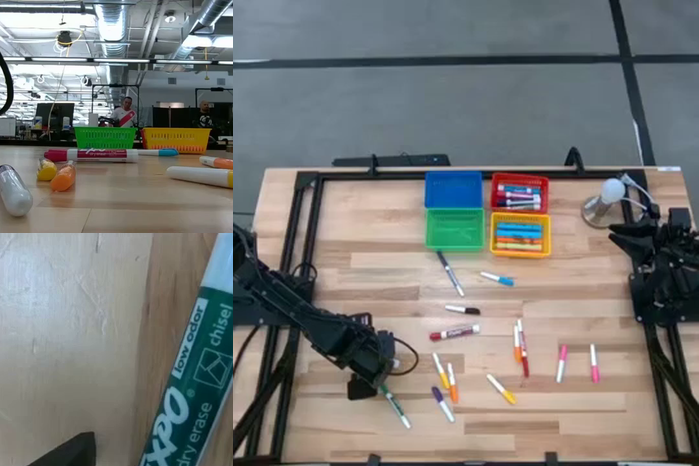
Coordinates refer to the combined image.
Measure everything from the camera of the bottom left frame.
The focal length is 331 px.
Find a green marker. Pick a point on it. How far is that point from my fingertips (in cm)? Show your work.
Where the fingertips would meet: at (179, 448), depth ≈ 11.0 cm
Green marker: at (197, 388), depth ≈ 8.4 cm
Forward = object depth − fingertip depth = 8.4 − 11.0 = -2.6 cm
Right of the fingertips ≈ 0.2 cm
Down from the fingertips ≈ -2.0 cm
Straight-line distance = √(forward² + right² + down²) = √((-2.6)² + 0.2² + (-2.0)²) = 3.3 cm
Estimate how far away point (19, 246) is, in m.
0.093
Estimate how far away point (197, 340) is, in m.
0.083
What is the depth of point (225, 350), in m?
0.082
